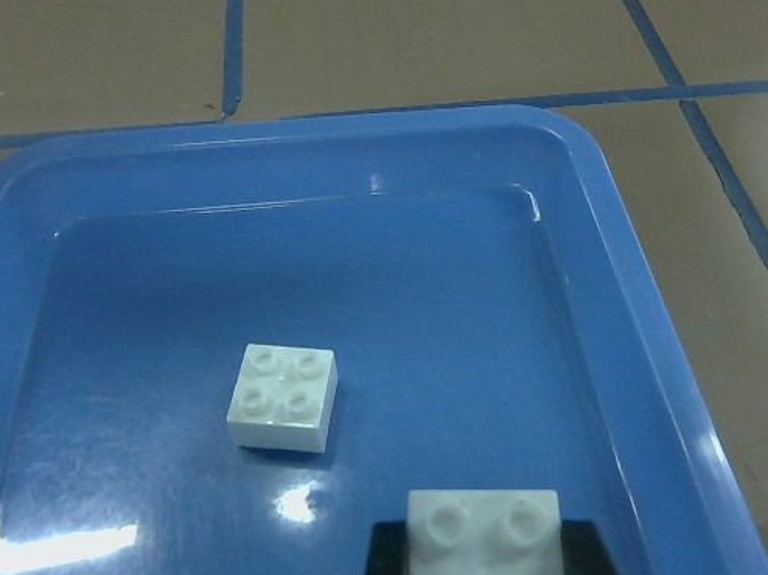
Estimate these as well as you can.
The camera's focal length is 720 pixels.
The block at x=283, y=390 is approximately 0.033m in width.
